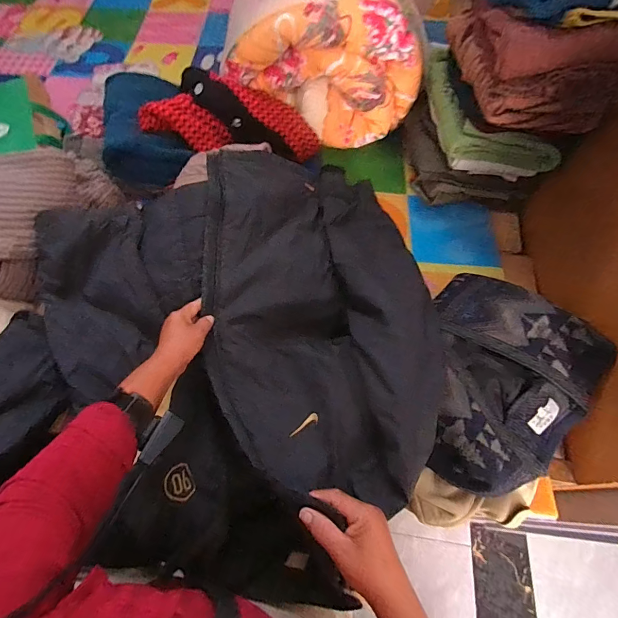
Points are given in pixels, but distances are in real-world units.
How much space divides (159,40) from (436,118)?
93.0cm

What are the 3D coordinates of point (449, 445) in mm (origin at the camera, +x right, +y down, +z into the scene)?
(190, 187, 516)

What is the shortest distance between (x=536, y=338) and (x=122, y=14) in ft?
5.01

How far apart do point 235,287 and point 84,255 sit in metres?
0.28

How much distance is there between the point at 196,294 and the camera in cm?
59.5

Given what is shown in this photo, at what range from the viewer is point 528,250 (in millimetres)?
826

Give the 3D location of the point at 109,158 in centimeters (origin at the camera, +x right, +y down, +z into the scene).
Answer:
(-42.4, -31.7, 74.5)

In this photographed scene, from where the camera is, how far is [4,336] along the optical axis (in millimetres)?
559

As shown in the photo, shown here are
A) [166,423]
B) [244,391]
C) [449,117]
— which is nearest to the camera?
[166,423]

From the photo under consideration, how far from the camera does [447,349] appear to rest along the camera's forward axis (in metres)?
0.57

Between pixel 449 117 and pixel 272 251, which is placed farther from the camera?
pixel 449 117

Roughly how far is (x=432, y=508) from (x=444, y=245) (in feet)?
1.73

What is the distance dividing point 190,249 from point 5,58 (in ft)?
3.63

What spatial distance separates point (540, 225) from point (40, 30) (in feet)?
5.03

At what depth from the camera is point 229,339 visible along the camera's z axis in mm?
572

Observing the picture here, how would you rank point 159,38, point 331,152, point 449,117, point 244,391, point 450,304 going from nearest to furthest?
point 244,391
point 450,304
point 449,117
point 331,152
point 159,38

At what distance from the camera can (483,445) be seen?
500mm

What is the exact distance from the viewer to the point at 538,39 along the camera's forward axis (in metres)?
0.53

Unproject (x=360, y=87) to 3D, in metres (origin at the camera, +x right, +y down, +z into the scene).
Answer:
(0.107, -0.476, 0.809)

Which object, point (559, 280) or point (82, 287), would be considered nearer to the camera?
point (82, 287)

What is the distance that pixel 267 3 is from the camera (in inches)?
29.57

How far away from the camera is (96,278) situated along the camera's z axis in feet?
2.01
